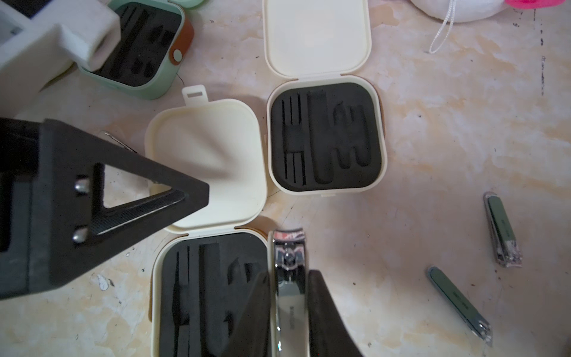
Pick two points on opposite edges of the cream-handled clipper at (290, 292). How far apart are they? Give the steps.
Actual size ≈ 1.4 cm
Edges: (274, 293), (306, 292)
Size in the image = √((306 - 274)² + (293 - 292)²) = 32 px
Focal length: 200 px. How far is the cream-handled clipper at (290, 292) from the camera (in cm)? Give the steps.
Depth = focal length · actual size / size in the image = 200 · 1.4 / 32 = 8.8 cm
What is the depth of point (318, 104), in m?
0.21
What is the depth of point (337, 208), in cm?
19.3
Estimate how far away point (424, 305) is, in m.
0.17
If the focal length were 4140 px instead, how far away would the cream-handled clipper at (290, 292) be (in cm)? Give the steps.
Depth = focal length · actual size / size in the image = 4140 · 1.4 / 32 = 181.1 cm
